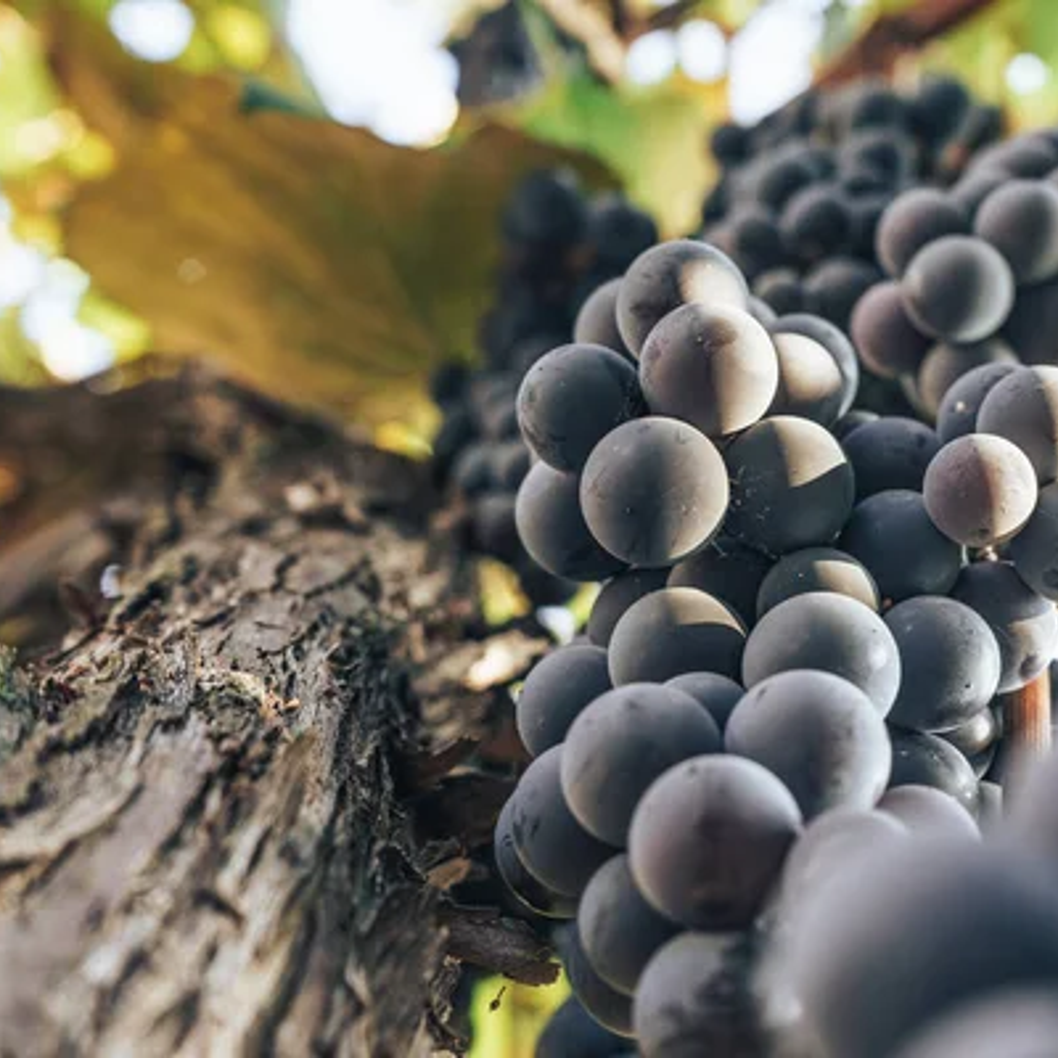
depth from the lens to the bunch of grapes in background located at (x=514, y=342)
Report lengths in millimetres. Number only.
355
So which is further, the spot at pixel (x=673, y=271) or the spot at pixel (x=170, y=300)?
spot at pixel (x=170, y=300)
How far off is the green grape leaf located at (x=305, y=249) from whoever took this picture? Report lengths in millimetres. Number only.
387
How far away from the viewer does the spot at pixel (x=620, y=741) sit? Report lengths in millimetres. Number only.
225
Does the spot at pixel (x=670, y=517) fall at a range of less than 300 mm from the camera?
yes
